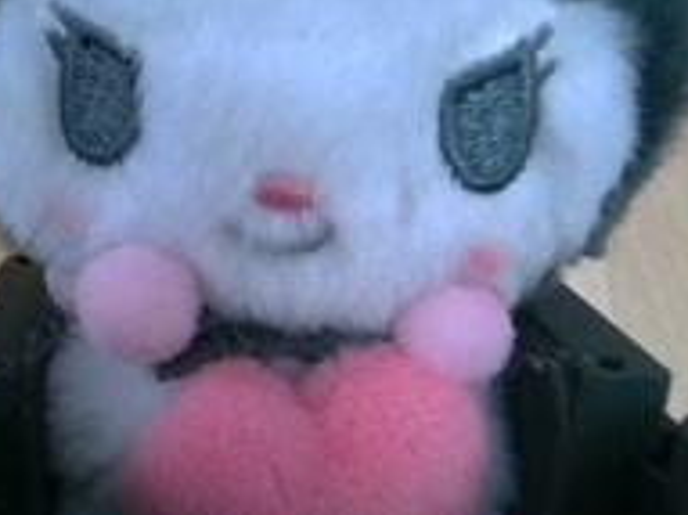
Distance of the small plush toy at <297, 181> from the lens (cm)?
Roughly 6.9 centimetres.
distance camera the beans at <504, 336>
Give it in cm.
Not in this picture.
